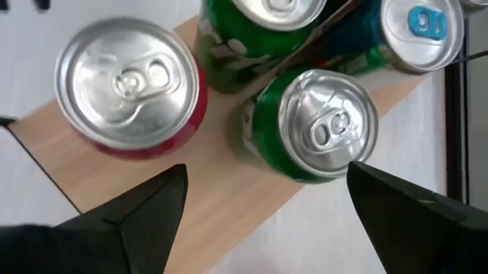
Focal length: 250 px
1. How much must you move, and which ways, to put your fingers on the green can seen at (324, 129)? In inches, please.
1.1 to the right / 0.7 up / 0.6 forward
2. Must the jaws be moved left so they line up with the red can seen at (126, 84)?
Yes
